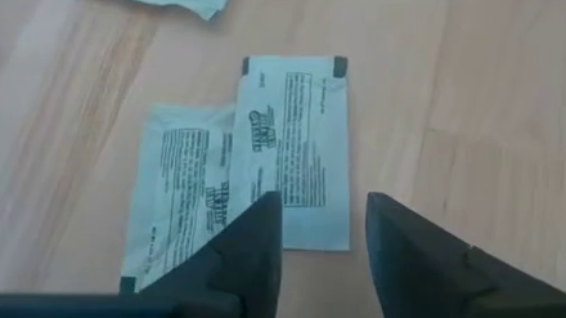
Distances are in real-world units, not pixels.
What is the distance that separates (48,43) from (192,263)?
0.369ft

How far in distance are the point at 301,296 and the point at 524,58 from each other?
102 mm

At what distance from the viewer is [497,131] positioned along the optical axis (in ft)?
0.410

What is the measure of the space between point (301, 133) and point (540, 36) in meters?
0.086

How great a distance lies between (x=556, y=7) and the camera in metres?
0.139

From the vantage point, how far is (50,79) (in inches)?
5.39

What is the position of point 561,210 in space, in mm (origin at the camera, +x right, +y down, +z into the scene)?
(78, 14, 116)

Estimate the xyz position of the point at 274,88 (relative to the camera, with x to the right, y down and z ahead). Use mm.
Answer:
(-3, -22, 131)

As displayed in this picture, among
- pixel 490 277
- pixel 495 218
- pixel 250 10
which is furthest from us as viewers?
pixel 250 10

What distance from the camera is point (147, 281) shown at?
4.46 inches

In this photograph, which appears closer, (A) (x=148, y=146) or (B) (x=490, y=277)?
(B) (x=490, y=277)

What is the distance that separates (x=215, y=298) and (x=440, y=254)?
4.0cm

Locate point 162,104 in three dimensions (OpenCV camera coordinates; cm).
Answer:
(-3.8, -1.7, 13.1)

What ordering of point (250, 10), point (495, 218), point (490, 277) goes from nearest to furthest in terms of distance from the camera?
point (490, 277) < point (495, 218) < point (250, 10)

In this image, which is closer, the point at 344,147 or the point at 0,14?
the point at 344,147

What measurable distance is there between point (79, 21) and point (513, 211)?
6.01 inches

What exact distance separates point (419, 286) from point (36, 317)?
0.200 ft

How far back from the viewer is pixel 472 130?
4.93 inches

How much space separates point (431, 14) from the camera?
139mm

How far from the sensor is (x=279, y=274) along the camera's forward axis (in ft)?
0.338

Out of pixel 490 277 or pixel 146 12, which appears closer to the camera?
pixel 490 277

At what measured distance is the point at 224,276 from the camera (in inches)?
2.60

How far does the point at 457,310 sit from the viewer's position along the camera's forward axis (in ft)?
0.204
